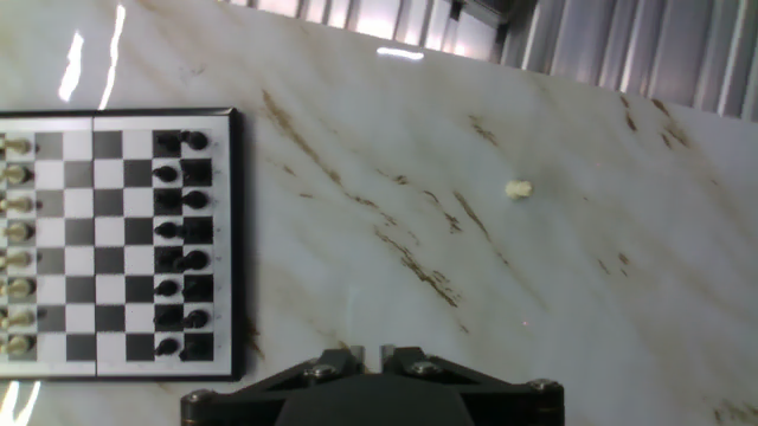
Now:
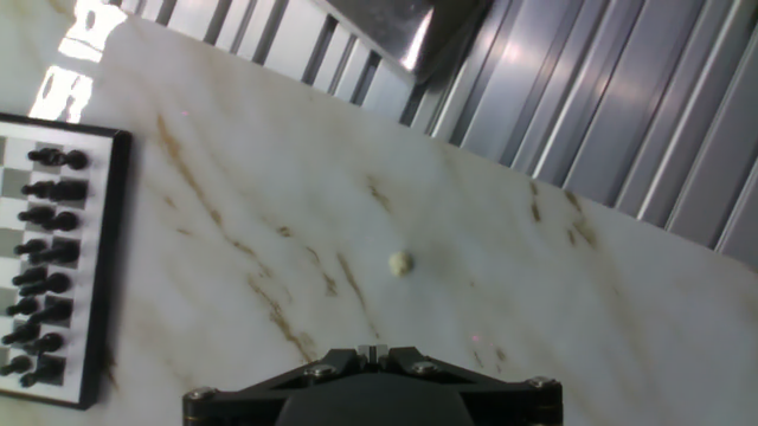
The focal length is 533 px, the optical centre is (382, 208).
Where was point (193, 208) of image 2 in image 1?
[311, 172]
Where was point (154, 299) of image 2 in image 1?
[286, 265]
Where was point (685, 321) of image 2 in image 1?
out of view
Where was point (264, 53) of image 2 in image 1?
[355, 19]
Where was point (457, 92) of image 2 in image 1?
[538, 26]
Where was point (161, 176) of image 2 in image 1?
[276, 147]
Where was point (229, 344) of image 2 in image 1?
[365, 295]
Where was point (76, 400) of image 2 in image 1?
[229, 372]
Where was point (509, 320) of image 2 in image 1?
[624, 224]
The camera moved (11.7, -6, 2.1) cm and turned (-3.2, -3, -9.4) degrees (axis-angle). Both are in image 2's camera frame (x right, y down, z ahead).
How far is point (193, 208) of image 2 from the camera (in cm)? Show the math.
In image 1: (311, 172)
Lens distortion: small
Corrected for the turn = (311, 172) rotated by (3.2, 3, 9.4) degrees = (348, 133)
Shift in x = 348 - 193 = 155 px
Pixels from centre = 348 - 382 = -34 px
Depth = (focal length * move right - pixels from centre * move ahead) / shift = (533 * 11.7 - (-34) * 2.1) / 155 = (6236.1 - (-71.4)) / 155 = 6307.5 / 155 = 40.7 cm
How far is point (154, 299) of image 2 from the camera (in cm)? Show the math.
In image 1: (286, 265)
Lens distortion: small
Corrected for the turn = (286, 265) rotated by (3.2, 3, 9.4) degrees = (309, 221)
Shift in x = 309 - 154 = 155 px
Pixels from centre = 309 - 382 = -73 px
Depth = (focal length * move right - pixels from centre * move ahead) / shift = (533 * 11.7 - (-73) * 2.1) / 155 = (6236.1 - (-153.3)) / 155 = 6389.4 / 155 = 41.2 cm
